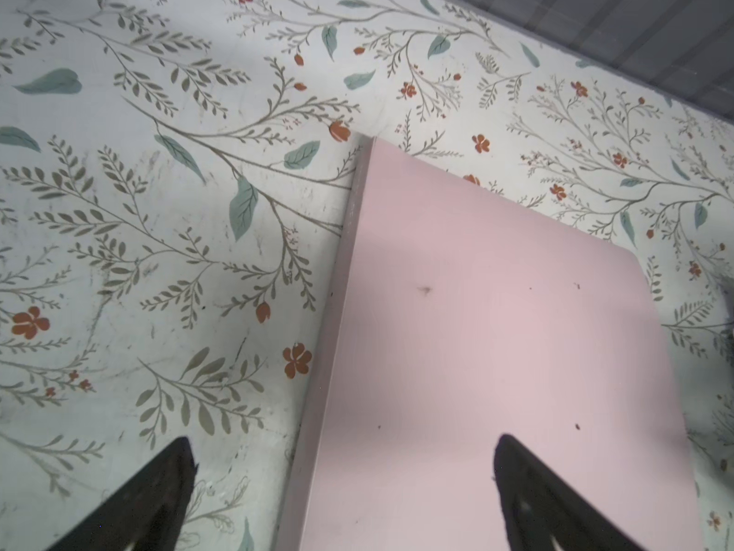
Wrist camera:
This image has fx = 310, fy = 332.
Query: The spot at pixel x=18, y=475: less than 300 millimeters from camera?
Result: Yes.
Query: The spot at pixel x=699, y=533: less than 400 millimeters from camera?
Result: Yes.
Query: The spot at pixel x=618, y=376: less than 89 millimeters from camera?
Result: No.
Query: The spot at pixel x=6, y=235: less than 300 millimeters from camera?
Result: Yes.
